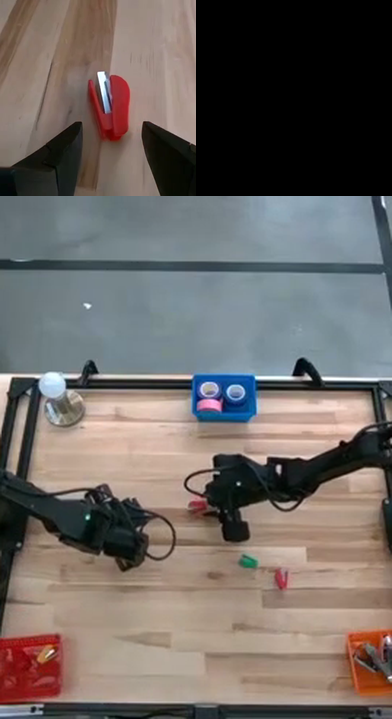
### From this vantage point, how far off is the small red stapler near [109, 106]? Round it. Reply in plain English.
Roughly 4 inches.

### The spot at [109, 123] is how far from the camera? Round it. Reply in plain English.
Looks like 4 inches.

### I'd like the distance from the camera to the spot at [75, 67]. Round it. Reply in plain English.
5 inches or so.

### Need the camera-distance difference: the spot at [33, 42] minus the spot at [114, 97]. Round it. Reply in plain English.
Approximately 1 inch.

### Distance from camera to the spot at [124, 158] minus distance to the spot at [36, 160]: what is it? Round it. Reply in plain English.
That's about 2 inches.

### Distance between the small red stapler near [109, 106] and the spot at [33, 42] please
Round it. Reply in plain English.
Estimated: 3 inches.

### The spot at [152, 158] — depth? Round it. Reply in plain English.
Approximately 4 inches.

